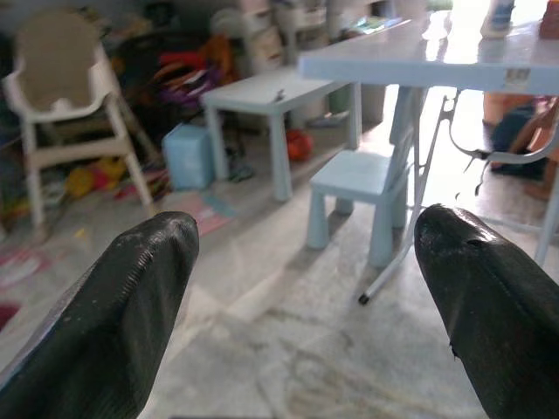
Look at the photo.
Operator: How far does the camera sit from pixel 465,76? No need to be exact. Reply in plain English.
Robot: The camera is separated from pixel 465,76 by 56 centimeters.
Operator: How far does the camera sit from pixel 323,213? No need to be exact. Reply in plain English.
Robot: The camera is separated from pixel 323,213 by 128 centimeters.
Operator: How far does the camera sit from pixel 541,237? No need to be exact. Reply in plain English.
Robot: The camera is separated from pixel 541,237 by 99 centimeters.
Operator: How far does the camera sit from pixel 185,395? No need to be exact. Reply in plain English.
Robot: The camera is separated from pixel 185,395 by 91 centimeters.
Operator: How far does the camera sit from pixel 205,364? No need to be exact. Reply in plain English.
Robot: The camera is separated from pixel 205,364 by 98 centimeters.
